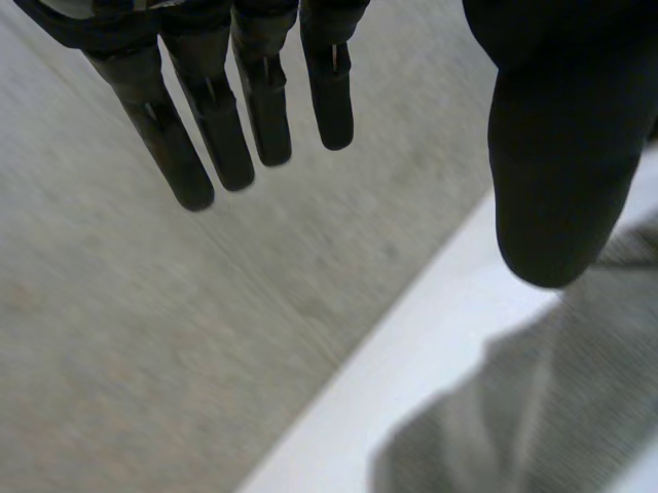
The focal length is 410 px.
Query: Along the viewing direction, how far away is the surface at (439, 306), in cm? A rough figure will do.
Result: Roughly 57 centimetres.
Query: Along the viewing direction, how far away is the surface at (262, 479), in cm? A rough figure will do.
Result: Roughly 55 centimetres.
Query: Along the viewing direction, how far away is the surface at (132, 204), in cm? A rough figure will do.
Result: Roughly 60 centimetres.
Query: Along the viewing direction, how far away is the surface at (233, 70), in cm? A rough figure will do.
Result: Roughly 69 centimetres.
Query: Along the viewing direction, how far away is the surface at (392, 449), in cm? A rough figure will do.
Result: Roughly 38 centimetres.
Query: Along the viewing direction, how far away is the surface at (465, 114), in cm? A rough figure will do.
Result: Roughly 86 centimetres.
